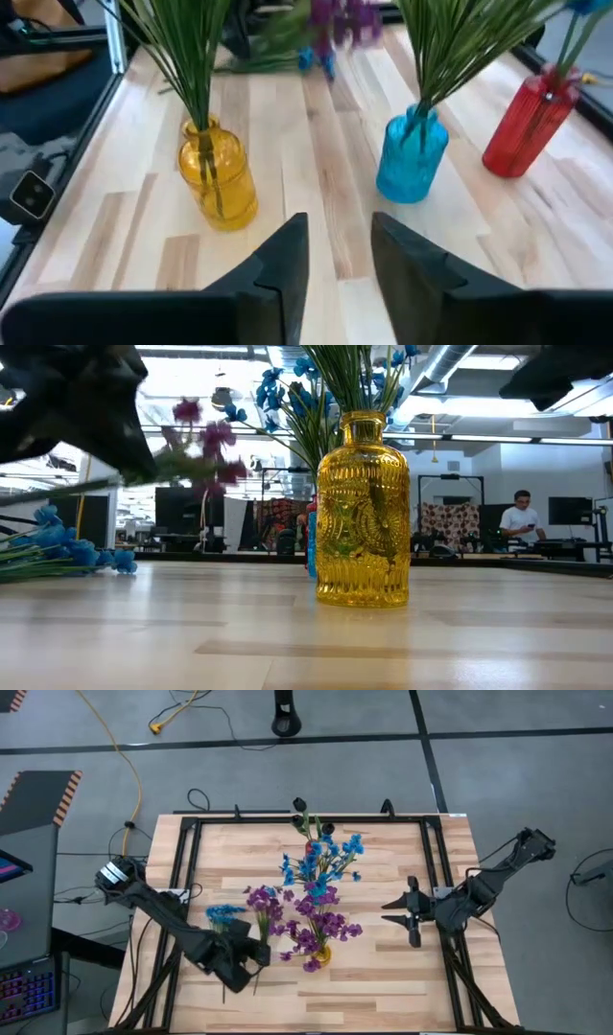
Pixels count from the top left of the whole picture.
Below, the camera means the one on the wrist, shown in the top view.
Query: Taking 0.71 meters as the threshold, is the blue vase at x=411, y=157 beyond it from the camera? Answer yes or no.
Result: no
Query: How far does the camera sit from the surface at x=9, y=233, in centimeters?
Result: about 33.4 centimeters
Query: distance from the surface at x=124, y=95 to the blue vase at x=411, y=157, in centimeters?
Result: about 48.8 centimeters
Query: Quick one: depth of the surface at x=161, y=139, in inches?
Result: about 17.6 inches
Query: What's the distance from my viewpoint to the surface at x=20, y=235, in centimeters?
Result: about 33.4 centimeters
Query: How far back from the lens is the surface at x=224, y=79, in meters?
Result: about 0.547 meters
